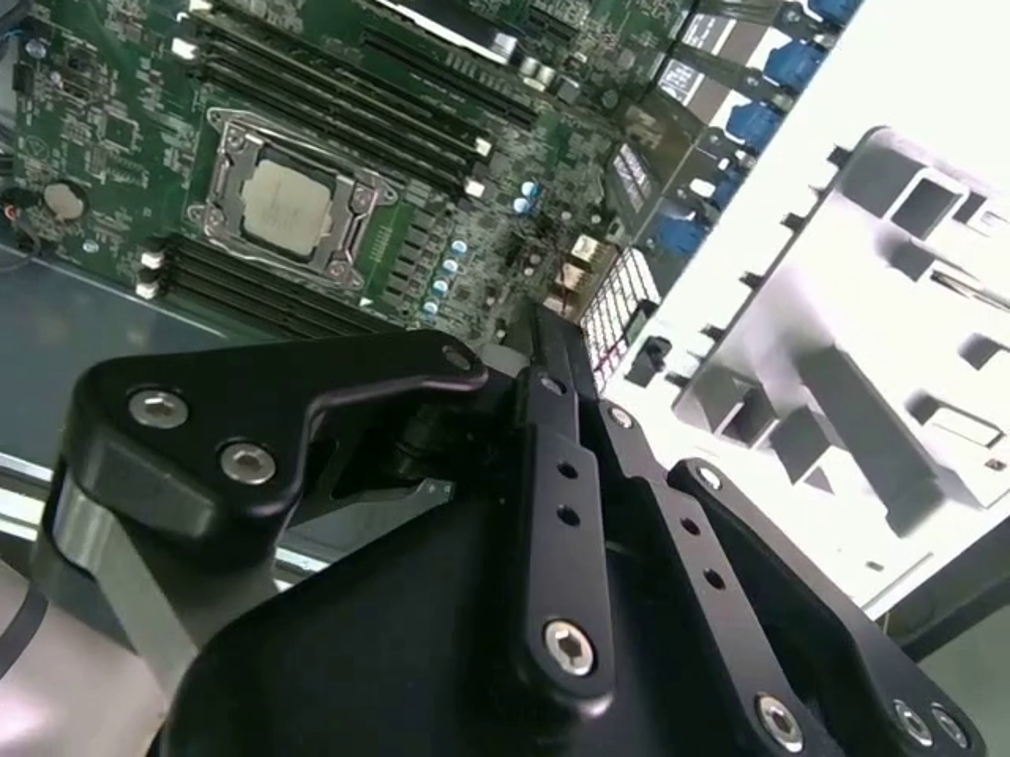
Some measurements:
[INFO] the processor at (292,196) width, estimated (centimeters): 5
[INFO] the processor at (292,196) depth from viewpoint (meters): 0.33
